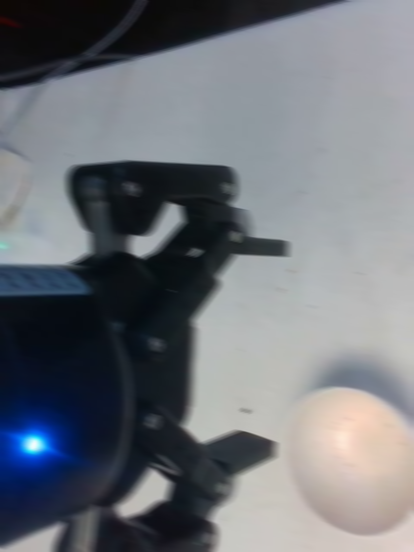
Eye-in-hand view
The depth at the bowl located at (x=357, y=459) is 0.477 m.
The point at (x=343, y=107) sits 0.508 m from the camera.
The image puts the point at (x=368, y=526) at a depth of 0.438 m.
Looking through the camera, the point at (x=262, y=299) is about 0.558 m away.
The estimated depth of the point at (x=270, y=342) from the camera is 0.549 m.
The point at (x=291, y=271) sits 0.536 m from the camera.
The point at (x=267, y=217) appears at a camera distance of 0.558 m.
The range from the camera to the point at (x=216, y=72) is 0.615 m.
